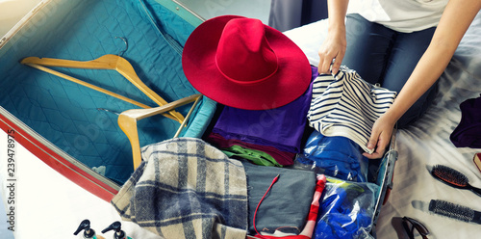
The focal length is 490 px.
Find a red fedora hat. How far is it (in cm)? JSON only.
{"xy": [244, 64], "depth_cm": 118.7}
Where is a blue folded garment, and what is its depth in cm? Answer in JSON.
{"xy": [334, 157], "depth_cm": 113.9}
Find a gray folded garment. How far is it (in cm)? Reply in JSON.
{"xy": [279, 198], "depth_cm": 104.2}
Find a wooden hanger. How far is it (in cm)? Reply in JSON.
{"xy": [103, 64], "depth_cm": 131.4}
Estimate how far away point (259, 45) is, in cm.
118.2
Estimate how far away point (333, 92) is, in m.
1.174
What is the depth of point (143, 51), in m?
1.399
